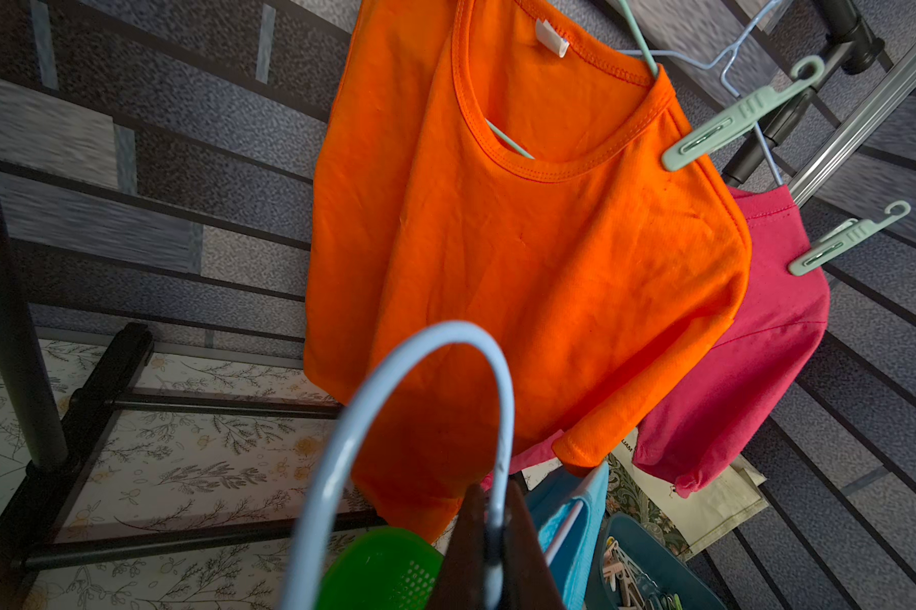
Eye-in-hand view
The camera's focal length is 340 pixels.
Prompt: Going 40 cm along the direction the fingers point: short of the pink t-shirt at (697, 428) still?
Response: no

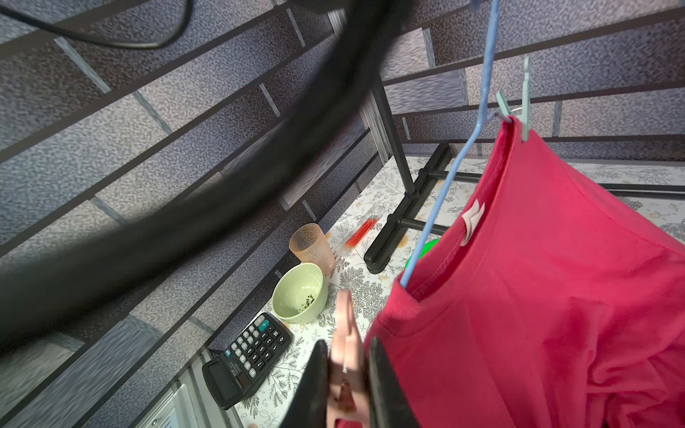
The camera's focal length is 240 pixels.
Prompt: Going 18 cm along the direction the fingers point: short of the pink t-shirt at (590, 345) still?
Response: no

